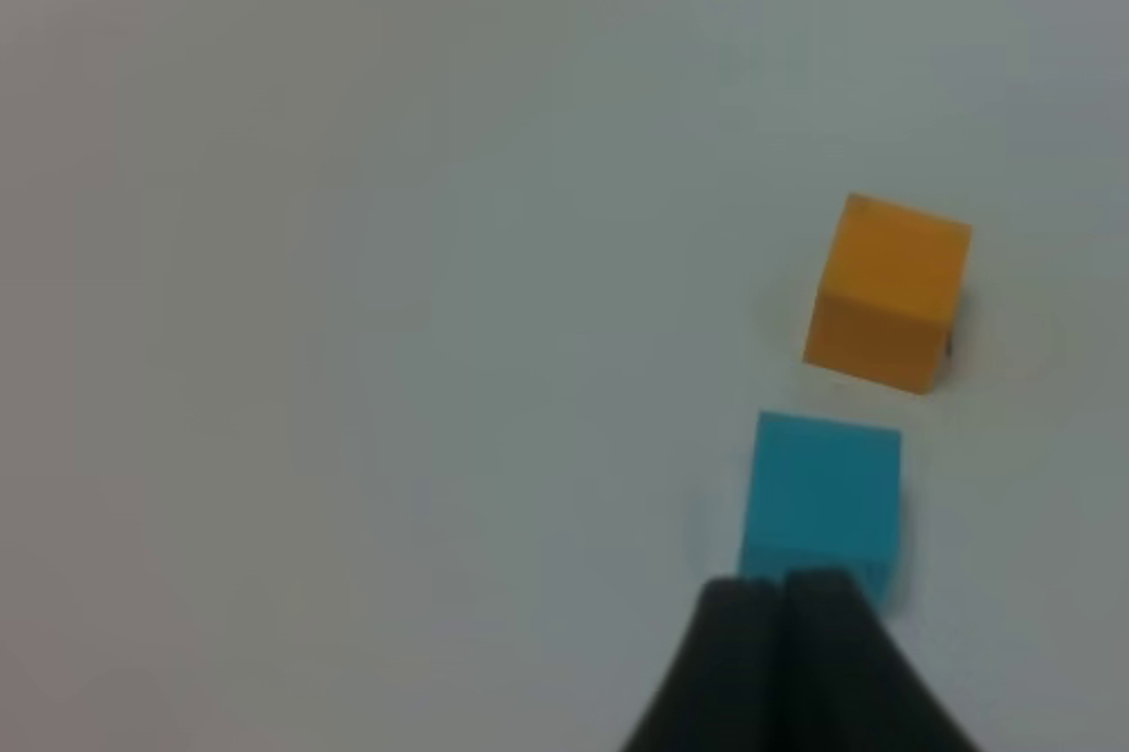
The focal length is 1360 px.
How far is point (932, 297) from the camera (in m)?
0.400
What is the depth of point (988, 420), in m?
0.422
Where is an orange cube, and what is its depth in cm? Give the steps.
Position in the image: (889, 286)
Edge pixels: (866, 377), (912, 213)
Span in pixels = √((912 - 866)² + (377 - 213)²) = 170 px
Real span ≈ 5.3 cm
Depth = focal length × real span / span in pixels = 1360 × 5.3 / 170 = 42.4 cm
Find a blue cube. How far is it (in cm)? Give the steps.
Position in the image: (824, 497)
Edge pixels: (750, 499), (899, 519)
Span in pixels = √((899 - 750)² + (519 - 499)²) = 150 px
Real span ≈ 3.9 cm
Depth = focal length × real span / span in pixels = 1360 × 3.9 / 150 = 35.4 cm
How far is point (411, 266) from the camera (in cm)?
43.8
